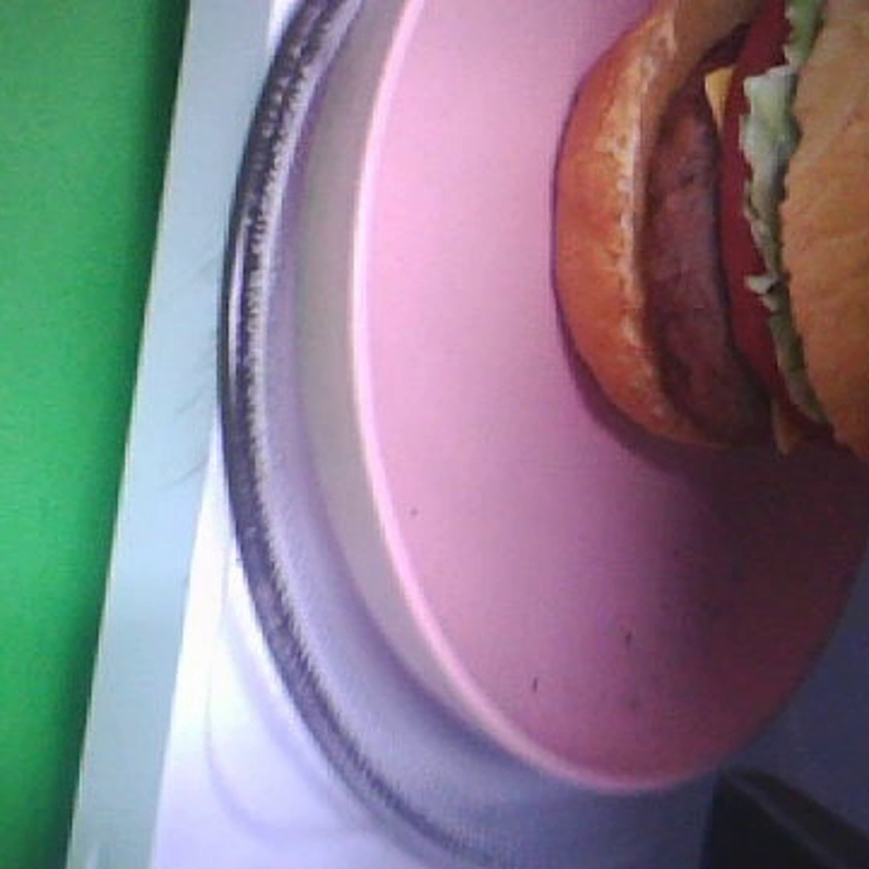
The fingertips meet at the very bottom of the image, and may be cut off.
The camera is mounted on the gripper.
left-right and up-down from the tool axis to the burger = Right: 100 millimetres; up: 52 millimetres
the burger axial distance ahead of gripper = 132 millimetres
